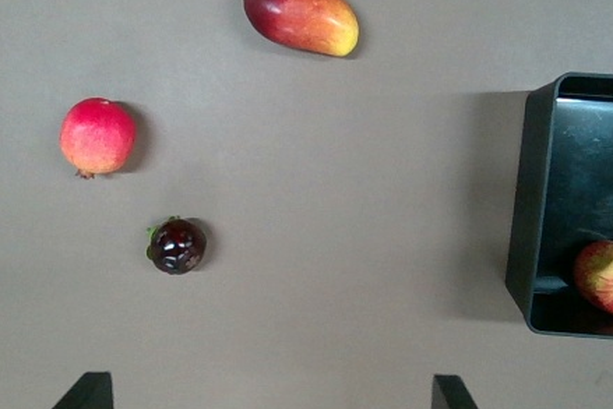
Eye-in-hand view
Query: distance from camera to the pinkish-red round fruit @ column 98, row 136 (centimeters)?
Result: 54.6 cm
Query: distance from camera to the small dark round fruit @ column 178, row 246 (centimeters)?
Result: 57.3 cm
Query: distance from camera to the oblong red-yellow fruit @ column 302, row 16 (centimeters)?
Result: 52.5 cm
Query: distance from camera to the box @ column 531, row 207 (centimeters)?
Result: 51.8 cm
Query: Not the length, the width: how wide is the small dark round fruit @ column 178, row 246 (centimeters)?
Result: 5.9 cm
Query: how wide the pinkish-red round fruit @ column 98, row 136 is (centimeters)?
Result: 7.0 cm
